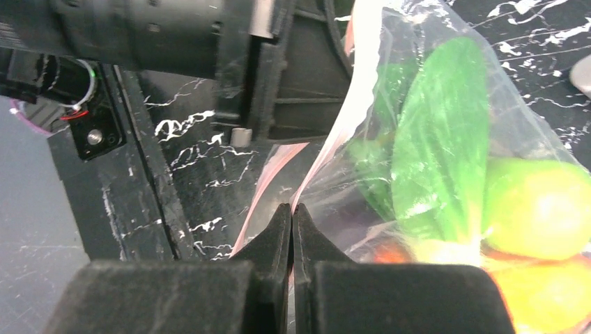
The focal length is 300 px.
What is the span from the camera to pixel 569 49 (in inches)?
12.16

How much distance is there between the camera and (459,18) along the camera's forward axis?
1.072ft

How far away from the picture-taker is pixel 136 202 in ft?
1.287

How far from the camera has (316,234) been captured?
101 mm

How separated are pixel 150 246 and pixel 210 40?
1.121 ft

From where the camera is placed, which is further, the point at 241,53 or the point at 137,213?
the point at 137,213

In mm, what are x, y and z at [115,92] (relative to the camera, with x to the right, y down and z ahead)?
(-242, -105, 401)

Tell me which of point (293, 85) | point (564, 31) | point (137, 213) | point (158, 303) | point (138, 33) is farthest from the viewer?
point (137, 213)

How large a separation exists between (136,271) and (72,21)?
11.7 centimetres

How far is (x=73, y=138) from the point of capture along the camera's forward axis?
406 millimetres

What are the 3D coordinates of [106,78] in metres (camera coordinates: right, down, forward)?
(-0.256, -0.125, 0.405)

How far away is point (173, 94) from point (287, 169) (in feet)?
0.589

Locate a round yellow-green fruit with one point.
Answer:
[536, 209]

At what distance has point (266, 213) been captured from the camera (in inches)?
14.12

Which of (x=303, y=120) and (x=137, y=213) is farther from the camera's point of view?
(x=137, y=213)

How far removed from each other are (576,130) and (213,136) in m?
0.395

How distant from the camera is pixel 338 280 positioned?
3.2cm

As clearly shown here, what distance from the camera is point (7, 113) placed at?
0.433 metres
